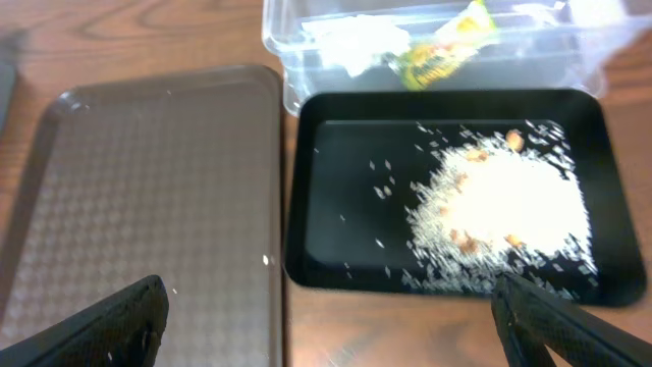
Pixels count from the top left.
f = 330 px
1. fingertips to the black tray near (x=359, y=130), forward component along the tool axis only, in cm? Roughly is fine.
27 cm
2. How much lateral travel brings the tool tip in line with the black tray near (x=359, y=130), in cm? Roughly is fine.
4 cm right
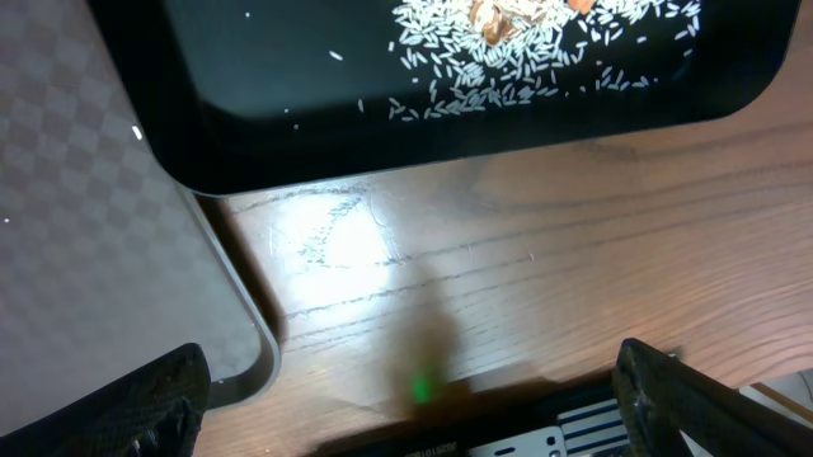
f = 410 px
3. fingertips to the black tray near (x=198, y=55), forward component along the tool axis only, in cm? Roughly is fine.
13 cm
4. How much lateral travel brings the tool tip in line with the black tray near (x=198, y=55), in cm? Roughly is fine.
10 cm left
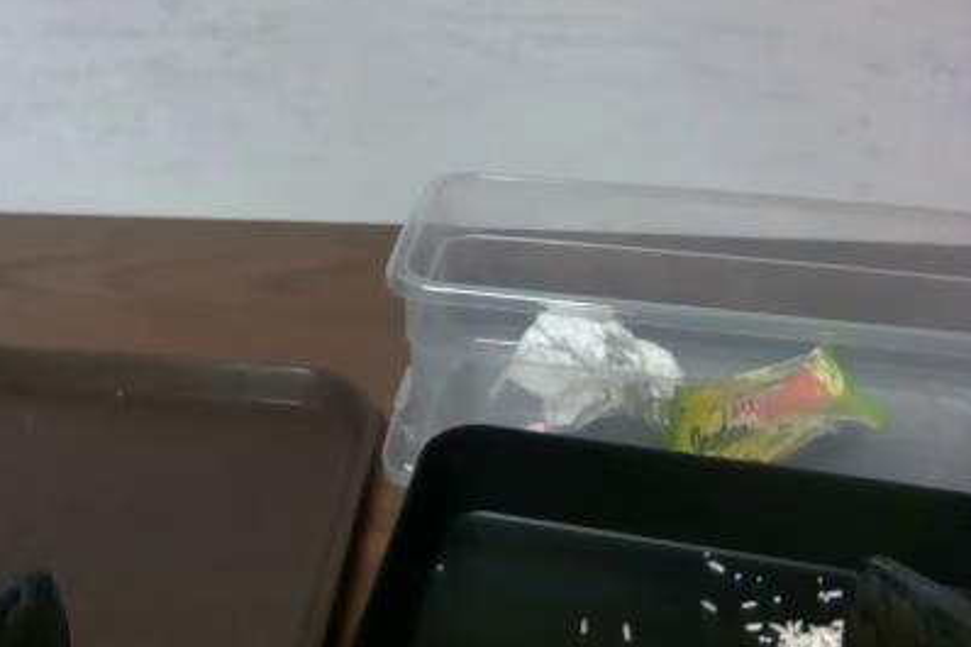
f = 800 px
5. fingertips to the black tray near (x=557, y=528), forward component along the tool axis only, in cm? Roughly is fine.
20 cm
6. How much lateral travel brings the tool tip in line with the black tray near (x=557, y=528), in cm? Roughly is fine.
5 cm right
